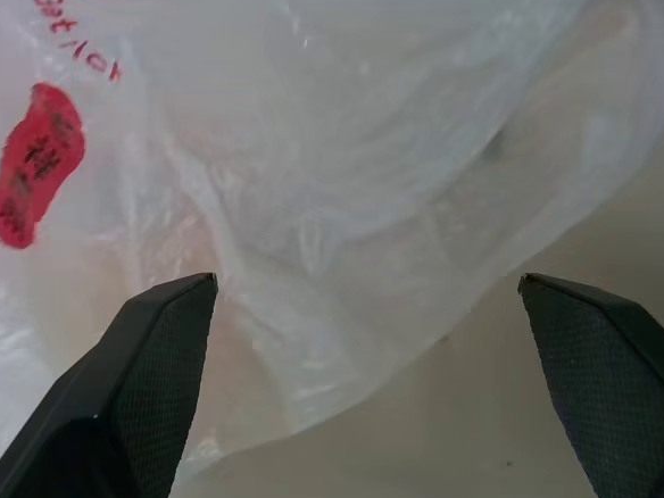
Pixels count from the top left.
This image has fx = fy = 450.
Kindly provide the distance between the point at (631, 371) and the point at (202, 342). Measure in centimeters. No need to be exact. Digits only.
8
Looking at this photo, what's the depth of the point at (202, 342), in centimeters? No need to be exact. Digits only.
9
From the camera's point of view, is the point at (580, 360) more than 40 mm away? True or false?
true
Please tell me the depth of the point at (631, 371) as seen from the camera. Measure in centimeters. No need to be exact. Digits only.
7
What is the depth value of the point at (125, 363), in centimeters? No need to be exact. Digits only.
6
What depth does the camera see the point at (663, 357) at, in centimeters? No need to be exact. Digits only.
7
